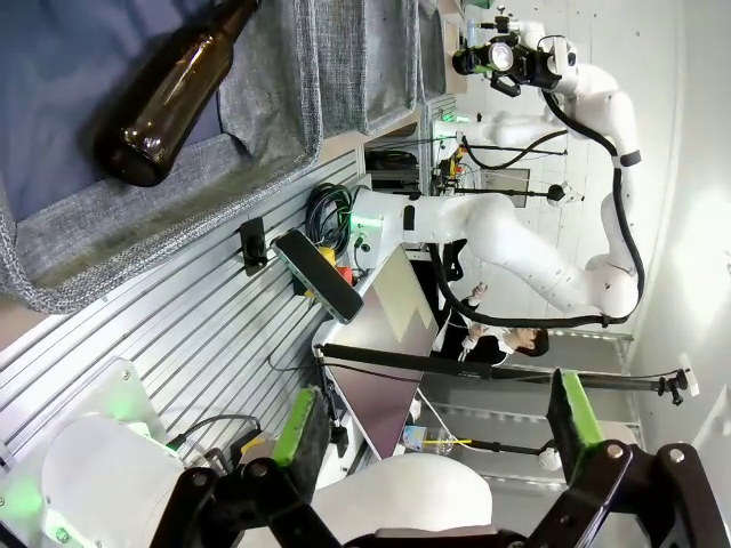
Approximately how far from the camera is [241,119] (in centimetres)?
33.7

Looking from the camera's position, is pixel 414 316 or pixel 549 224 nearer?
pixel 414 316

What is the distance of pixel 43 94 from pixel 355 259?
0.80 meters

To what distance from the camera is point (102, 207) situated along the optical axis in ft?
0.74

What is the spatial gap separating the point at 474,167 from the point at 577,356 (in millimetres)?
2111

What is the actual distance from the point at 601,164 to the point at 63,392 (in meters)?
3.44

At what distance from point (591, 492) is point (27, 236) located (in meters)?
0.27

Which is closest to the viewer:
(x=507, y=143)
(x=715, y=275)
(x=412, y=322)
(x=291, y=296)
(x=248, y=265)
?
(x=248, y=265)

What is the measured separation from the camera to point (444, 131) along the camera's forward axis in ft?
6.17

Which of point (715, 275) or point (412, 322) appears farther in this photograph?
point (715, 275)

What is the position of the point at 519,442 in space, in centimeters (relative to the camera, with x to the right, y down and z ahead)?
(114.0, 120.4, 277.4)

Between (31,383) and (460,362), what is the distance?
0.56 metres

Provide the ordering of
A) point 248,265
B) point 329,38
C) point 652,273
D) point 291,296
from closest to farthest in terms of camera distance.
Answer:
1. point 329,38
2. point 248,265
3. point 291,296
4. point 652,273

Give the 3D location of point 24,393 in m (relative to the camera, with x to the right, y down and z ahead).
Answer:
(-0.313, 0.104, 0.277)

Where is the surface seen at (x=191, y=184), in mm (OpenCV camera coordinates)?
(-138, -76, 302)

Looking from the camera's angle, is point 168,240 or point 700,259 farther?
point 700,259

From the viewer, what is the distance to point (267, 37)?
0.32 metres

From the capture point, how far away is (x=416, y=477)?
0.27 meters

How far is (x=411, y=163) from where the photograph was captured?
213.8 centimetres

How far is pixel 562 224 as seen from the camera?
315.0 centimetres

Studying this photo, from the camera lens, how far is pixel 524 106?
277.4cm

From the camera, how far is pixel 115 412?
0.38m

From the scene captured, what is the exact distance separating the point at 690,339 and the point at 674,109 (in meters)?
1.79
